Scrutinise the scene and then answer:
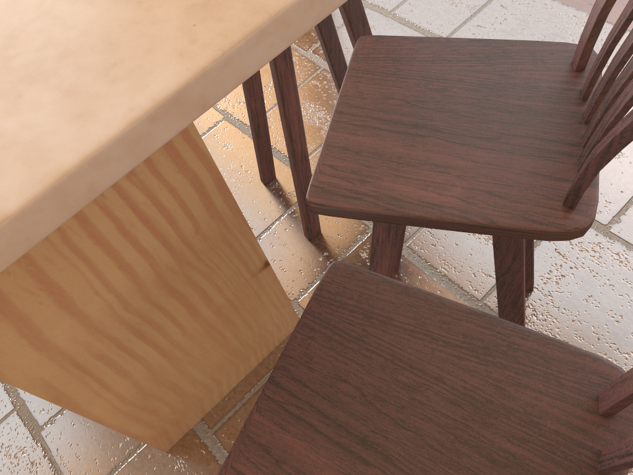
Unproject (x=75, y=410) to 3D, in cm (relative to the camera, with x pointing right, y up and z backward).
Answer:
(-51, -37, -117)

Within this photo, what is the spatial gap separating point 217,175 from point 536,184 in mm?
573

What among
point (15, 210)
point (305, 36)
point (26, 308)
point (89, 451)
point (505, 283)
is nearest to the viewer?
point (15, 210)

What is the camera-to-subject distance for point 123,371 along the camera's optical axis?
1.21 metres

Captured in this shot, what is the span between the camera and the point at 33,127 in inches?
18.0

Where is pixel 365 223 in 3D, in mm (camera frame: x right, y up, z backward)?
(164, 46, -1837)

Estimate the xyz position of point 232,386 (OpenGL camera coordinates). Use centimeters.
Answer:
(-25, -44, -162)

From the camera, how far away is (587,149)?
77cm

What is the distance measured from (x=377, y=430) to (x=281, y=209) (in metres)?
1.32

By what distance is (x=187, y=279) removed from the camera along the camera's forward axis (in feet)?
3.86

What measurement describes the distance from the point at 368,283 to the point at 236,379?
3.15ft

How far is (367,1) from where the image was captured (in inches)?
95.6

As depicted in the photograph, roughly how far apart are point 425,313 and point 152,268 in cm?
58

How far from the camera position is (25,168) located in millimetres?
432

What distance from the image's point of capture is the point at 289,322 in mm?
1636

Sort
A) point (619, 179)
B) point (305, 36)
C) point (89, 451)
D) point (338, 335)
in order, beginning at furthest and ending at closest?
point (305, 36) > point (619, 179) > point (89, 451) > point (338, 335)

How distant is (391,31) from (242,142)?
80 cm

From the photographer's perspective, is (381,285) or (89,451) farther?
(89,451)

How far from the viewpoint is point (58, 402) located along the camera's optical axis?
1114 millimetres

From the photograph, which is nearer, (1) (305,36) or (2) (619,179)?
(2) (619,179)

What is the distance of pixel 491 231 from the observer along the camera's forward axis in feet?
2.61

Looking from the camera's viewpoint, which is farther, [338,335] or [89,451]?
[89,451]

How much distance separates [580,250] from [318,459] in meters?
1.28
